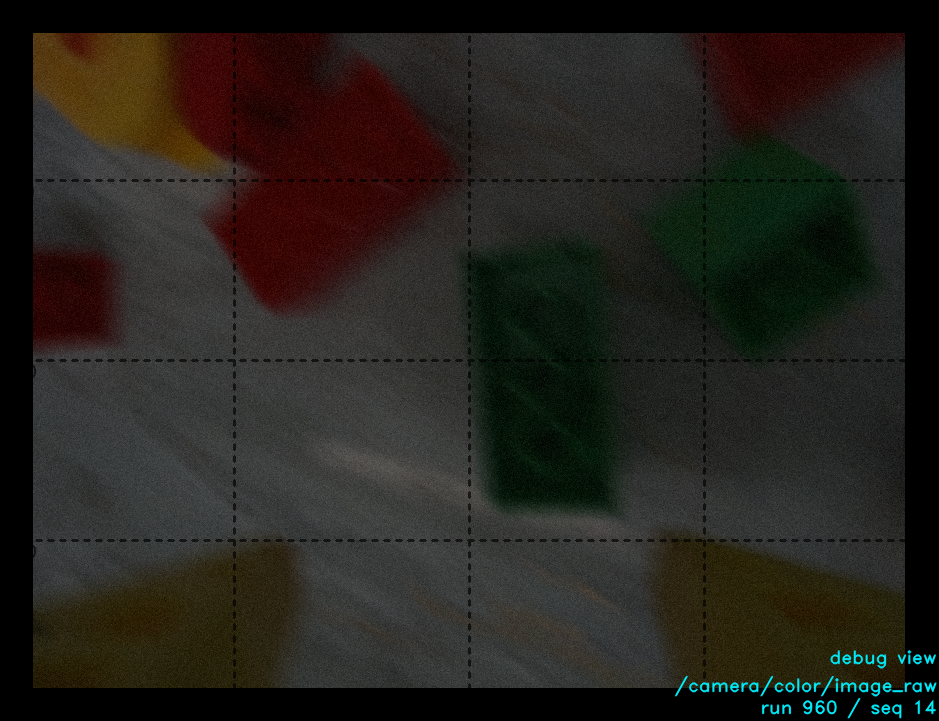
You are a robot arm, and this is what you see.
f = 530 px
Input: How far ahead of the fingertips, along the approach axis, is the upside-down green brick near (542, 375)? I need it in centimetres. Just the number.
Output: 5.2
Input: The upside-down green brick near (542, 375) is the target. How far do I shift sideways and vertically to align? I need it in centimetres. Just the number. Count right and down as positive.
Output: [1.7, -1.1]
